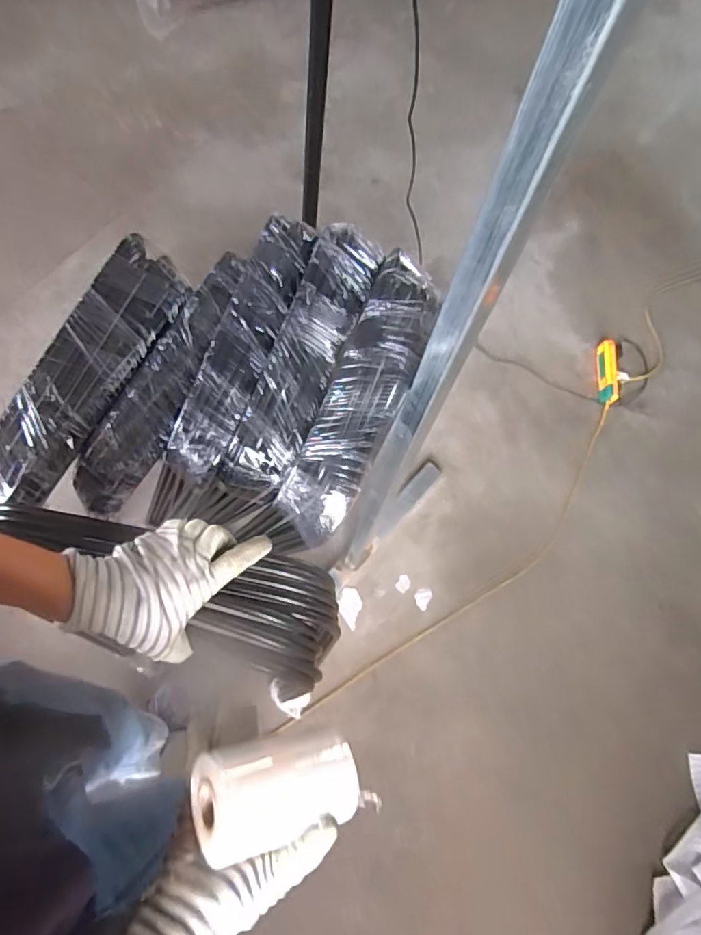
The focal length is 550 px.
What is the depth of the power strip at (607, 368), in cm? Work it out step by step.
Endpoints: (606, 338), (608, 408)
Actual size ≈ 20.1 cm
Size in pixels = √((608 - 606)² + (408 - 338)²) = 70 px
Depth = focal length × actual size / size in pixels = 550 × 20.1 / 70 = 157.9 cm
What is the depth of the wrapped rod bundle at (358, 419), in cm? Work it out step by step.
Endpoints: (420, 270), (288, 550)
Actual size ≈ 33.0 cm
Size in pixels = √((420 - 288)² + (550 - 270)²) = 310 px
Depth = focal length × actual size / size in pixels = 550 × 33.0 / 310 = 58.5 cm
